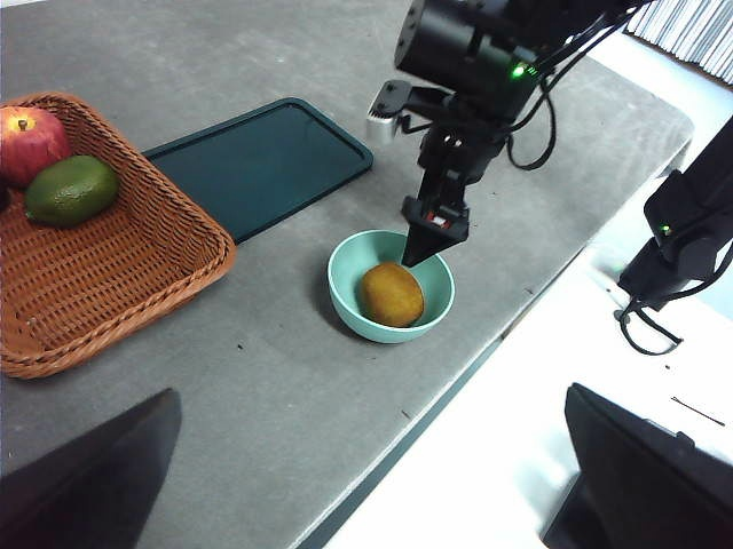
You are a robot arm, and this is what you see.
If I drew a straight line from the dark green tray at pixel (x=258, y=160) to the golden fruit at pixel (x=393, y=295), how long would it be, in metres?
Close to 0.263 metres.

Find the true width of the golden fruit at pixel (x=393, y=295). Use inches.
My estimate is 2.2 inches.

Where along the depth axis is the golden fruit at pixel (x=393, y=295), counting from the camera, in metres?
Estimated at 0.481 metres.

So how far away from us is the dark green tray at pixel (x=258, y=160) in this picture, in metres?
Maybe 0.622 metres.

